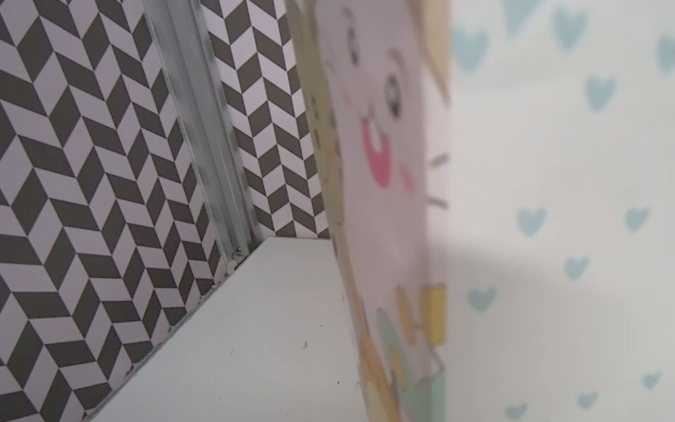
Compute the depth of the point at <196, 2> in camera coordinates. [cm] Round it. 46cm.
How much distance lies between the point at <123, 259> and the point at <10, 302>, point to point? [cm] Round it. 9cm.
What depth would a depth sensor at the camera report for the point at <240, 2>? [cm] Round it. 45cm.
Please determine how far apart the point at <106, 379> and the point at <195, 68> are. [cm] Round it. 26cm.
Work out which of the point at <195, 68> and the point at <106, 379> is closer to the camera. The point at <106, 379>.
Depth of the point at <123, 259> from the viewer? [cm] Round it. 42cm.
What is the depth value of the point at <10, 302>? [cm] Round it. 35cm.
Straight-line distance, the point at <537, 344> to the point at <196, 2>? [cm] Round it. 47cm.
